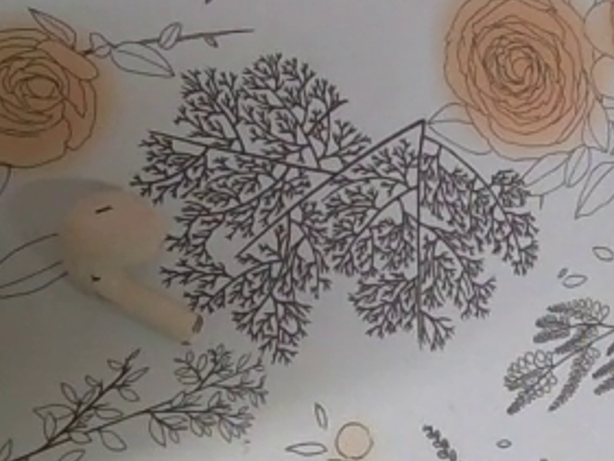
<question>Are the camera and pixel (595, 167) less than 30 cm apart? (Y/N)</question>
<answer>Y.</answer>
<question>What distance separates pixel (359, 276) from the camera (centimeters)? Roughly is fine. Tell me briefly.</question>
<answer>Estimated at 17 cm.</answer>
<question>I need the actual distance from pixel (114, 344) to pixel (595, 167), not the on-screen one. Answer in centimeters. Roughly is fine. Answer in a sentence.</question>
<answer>It comes to 11 cm.</answer>
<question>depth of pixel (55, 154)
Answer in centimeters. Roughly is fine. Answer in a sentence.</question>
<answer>I'd estimate 16 cm.</answer>
